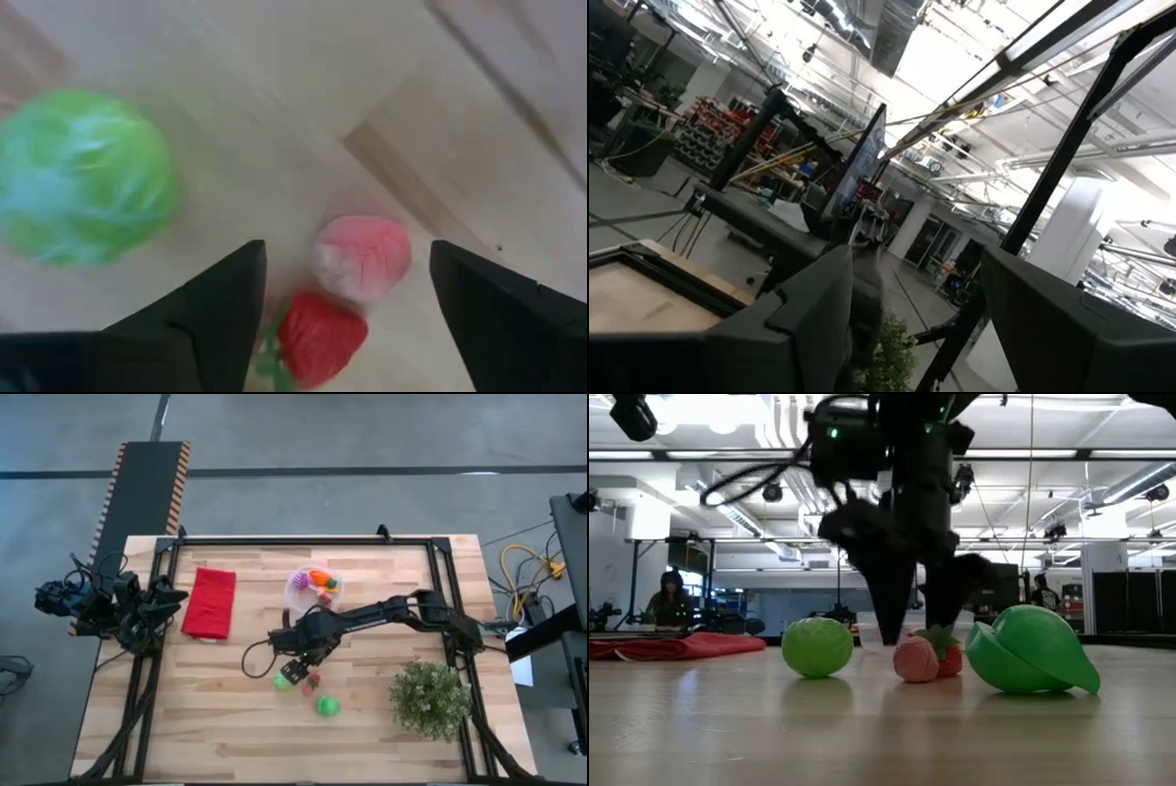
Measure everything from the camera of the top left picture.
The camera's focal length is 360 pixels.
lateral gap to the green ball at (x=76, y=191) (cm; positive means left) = 7.3
